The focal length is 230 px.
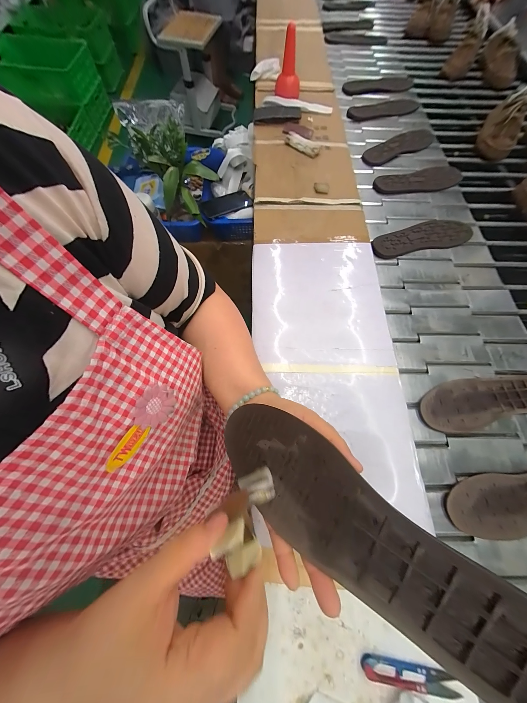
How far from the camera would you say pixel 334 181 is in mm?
552

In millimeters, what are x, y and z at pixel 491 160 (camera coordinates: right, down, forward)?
(675, -566, 680)

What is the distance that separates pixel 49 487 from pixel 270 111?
3.046 feet

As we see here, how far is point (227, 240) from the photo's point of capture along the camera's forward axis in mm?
803

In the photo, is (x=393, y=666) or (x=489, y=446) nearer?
(x=393, y=666)

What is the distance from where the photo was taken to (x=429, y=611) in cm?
14.8

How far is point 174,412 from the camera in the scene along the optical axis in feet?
0.740

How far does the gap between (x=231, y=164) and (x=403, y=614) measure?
98.6 centimetres

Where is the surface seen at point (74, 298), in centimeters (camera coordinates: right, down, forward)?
(-12.7, -3.6, 15.5)

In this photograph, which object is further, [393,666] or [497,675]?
[393,666]

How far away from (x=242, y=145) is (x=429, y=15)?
1068 millimetres

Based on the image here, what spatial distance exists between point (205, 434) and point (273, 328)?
0.212m

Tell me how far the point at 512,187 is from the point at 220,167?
2.719 ft

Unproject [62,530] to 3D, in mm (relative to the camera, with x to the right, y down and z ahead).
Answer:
(-140, 125, 160)

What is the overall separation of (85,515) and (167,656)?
103 millimetres

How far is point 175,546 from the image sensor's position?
0.522 feet

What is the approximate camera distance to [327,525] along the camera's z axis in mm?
178

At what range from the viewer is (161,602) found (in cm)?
13.9

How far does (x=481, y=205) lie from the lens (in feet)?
1.987

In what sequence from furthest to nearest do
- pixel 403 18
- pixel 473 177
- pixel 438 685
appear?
1. pixel 403 18
2. pixel 473 177
3. pixel 438 685

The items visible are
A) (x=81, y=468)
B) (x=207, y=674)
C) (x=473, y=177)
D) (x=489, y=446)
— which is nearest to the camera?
(x=207, y=674)

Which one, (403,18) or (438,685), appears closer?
(438,685)

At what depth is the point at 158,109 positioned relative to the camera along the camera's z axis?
0.714m
